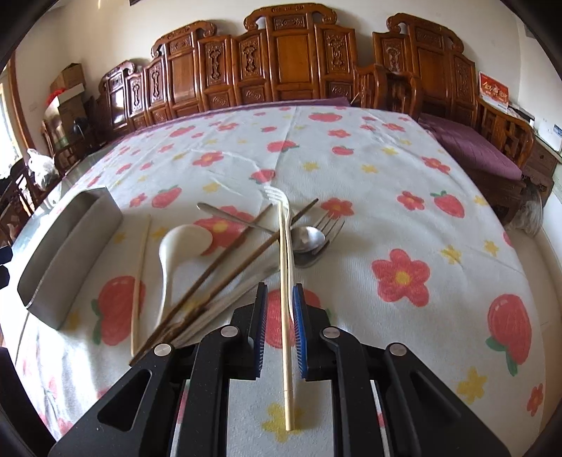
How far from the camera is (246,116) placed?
19.66 inches

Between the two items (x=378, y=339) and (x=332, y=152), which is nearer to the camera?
(x=378, y=339)

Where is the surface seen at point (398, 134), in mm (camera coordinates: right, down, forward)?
(245, -212, 359)

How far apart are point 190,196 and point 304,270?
0.184 metres

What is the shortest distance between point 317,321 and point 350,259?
0.098m

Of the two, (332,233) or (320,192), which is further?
(320,192)

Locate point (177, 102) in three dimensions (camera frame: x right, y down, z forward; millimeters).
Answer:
(-673, -893, 1110)

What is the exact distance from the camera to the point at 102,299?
0.166 meters

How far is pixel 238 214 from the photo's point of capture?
230 millimetres

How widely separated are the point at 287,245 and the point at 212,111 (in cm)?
123.4

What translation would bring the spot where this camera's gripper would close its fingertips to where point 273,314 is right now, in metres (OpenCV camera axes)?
(-0.006, 0.019, 0.021)

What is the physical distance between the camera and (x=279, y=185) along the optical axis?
25.9 centimetres

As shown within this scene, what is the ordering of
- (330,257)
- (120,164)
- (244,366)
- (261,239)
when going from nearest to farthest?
(244,366), (330,257), (261,239), (120,164)

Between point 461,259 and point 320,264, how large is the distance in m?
0.146

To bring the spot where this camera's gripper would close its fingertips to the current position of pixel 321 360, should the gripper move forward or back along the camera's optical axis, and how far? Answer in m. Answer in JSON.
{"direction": "back", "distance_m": 0.060}

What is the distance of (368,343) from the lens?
0.126 meters

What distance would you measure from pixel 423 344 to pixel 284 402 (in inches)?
4.09

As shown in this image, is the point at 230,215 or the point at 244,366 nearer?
the point at 244,366

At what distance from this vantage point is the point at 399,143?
1.076ft

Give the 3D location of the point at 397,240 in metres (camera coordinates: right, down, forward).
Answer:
(0.111, 0.003, 0.183)

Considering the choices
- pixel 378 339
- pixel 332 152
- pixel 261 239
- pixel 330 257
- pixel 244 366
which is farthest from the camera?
pixel 332 152

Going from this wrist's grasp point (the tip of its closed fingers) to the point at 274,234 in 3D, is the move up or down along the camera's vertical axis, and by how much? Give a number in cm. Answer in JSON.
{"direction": "up", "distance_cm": 3.9}

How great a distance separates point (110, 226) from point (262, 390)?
0.276 m

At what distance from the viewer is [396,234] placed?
188 mm

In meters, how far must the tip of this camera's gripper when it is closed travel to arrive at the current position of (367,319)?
0.066

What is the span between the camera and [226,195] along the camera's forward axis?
0.257 m

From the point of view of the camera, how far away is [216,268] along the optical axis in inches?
7.20
